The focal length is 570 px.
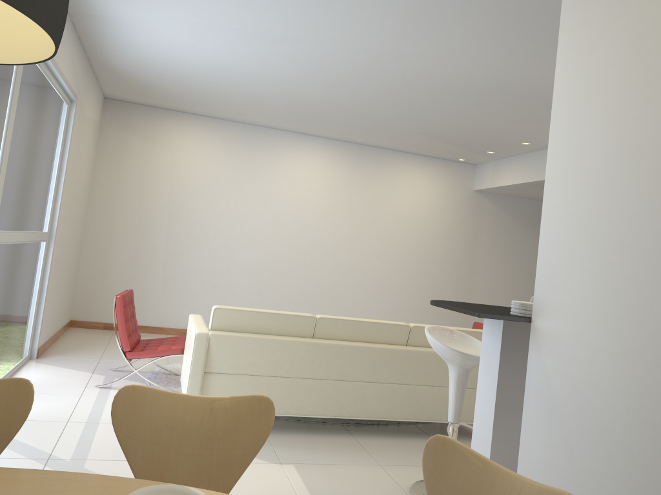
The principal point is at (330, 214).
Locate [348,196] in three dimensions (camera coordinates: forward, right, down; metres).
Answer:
(8.92, 0.28, -0.26)

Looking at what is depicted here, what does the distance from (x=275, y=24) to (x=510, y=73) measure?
213 cm

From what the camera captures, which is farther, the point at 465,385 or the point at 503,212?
the point at 503,212

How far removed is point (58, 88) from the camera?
5.23 meters

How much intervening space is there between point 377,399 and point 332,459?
2.33 ft

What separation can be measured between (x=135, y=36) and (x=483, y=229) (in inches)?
252

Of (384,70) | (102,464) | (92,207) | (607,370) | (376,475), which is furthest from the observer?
(92,207)

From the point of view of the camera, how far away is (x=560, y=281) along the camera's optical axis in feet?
8.03

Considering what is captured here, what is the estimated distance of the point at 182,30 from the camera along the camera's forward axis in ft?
16.5

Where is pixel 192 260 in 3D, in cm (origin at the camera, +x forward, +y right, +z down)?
(822, -199, 67)

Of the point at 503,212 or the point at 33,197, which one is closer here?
the point at 33,197

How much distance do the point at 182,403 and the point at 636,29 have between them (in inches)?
85.9

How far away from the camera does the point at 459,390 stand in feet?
11.5

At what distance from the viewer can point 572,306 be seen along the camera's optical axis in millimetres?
2359

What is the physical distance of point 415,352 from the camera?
14.8 feet

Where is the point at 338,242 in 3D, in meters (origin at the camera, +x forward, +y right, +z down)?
(8.85, 0.12, 0.44)

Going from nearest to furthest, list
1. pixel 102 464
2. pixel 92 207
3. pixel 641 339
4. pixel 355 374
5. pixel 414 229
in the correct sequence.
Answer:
1. pixel 641 339
2. pixel 102 464
3. pixel 355 374
4. pixel 92 207
5. pixel 414 229

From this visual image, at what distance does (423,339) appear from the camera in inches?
182

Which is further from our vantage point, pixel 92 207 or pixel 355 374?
pixel 92 207

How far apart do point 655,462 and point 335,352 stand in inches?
105

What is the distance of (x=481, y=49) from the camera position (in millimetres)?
4647

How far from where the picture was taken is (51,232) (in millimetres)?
5794

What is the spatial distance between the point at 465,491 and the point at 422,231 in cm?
776
